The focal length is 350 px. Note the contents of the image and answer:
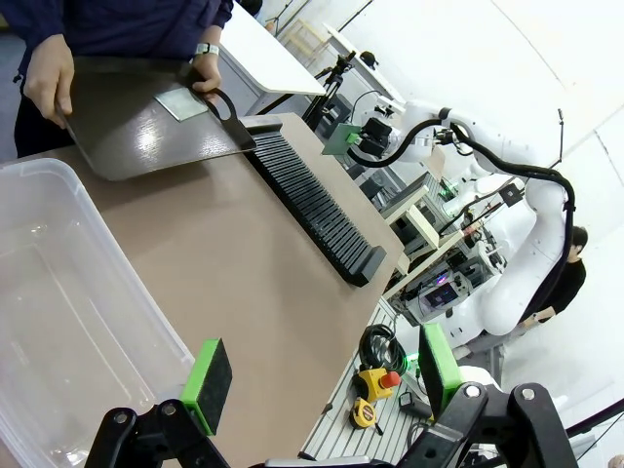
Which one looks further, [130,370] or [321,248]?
[321,248]

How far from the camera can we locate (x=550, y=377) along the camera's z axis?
248.7 centimetres

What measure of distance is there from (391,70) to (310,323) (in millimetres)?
3133

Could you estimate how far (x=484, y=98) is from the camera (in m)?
2.87

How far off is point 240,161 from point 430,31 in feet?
9.86

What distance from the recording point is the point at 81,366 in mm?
322

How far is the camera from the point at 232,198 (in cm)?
68.5

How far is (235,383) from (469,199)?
95.58 inches

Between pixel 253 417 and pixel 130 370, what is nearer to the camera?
pixel 130 370

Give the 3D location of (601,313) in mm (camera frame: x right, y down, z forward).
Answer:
(2617, 671, 2379)

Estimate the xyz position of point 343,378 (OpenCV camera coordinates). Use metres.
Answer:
(0.076, 0.331, 0.793)

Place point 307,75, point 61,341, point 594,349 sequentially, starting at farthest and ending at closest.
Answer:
point 594,349 → point 307,75 → point 61,341

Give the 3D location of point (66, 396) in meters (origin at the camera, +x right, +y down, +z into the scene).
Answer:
(-0.265, 0.170, 0.290)

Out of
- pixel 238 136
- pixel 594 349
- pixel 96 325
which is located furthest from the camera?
pixel 594 349

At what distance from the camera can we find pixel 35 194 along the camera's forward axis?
32.6 centimetres

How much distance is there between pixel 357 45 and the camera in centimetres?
312.3

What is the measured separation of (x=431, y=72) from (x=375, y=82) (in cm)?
68.1

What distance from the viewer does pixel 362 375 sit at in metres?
0.80

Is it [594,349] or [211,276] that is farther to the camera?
[594,349]

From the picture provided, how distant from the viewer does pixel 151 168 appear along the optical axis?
1.628 ft

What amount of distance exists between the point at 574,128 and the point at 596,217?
0.95 m

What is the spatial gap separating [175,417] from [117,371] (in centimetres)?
33.8

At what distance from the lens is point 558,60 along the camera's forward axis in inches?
95.95
